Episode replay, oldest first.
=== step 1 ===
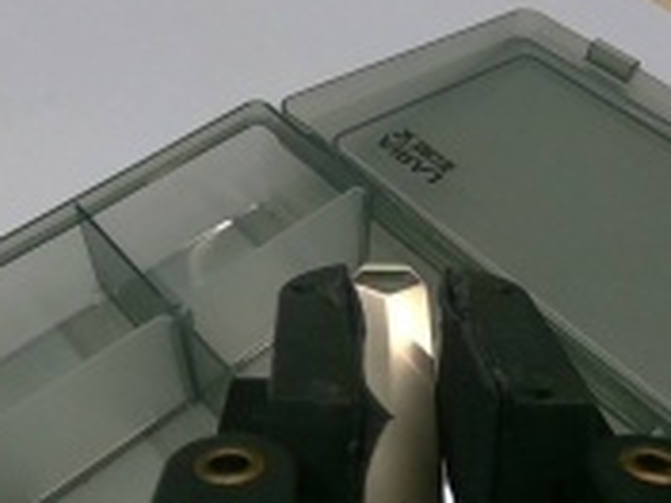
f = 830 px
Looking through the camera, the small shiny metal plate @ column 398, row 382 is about 95 mm away.
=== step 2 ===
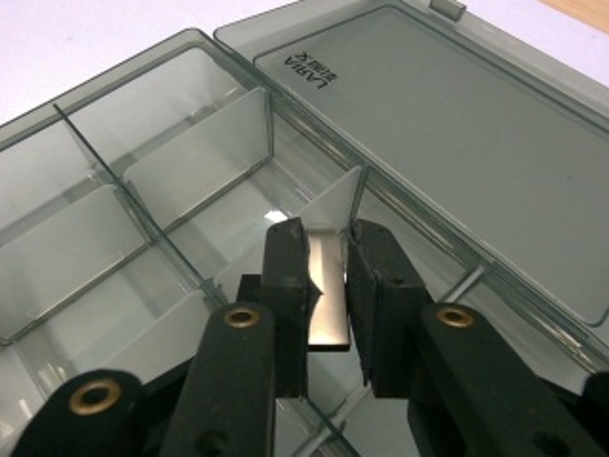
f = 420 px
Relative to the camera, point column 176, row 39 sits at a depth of 168 mm.
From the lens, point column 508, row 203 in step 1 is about 274 mm away.
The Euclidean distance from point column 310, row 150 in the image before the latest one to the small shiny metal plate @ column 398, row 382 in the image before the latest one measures 155 mm.
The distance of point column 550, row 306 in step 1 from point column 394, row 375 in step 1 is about 165 mm.
